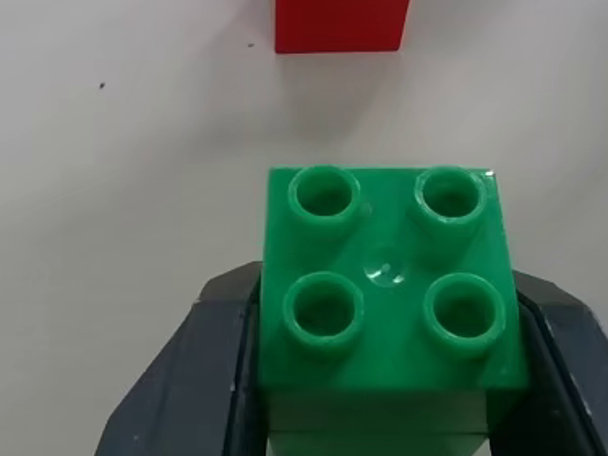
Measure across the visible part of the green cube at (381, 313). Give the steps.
Actual size ≈ 2.9 cm
Endpoints: (261, 313), (518, 313)
Apparent size = 518 - 261 = 257 px
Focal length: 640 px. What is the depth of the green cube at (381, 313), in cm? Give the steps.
Distance = focal length · actual size / apparent size = 640 · 2.9 / 257 = 7.2 cm
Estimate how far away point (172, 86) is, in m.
0.146
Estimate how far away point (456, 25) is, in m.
0.159
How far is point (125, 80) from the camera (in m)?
0.146
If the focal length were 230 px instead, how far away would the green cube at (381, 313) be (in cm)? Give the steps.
Distance = focal length · actual size / apparent size = 230 · 2.9 / 257 = 2.6 cm
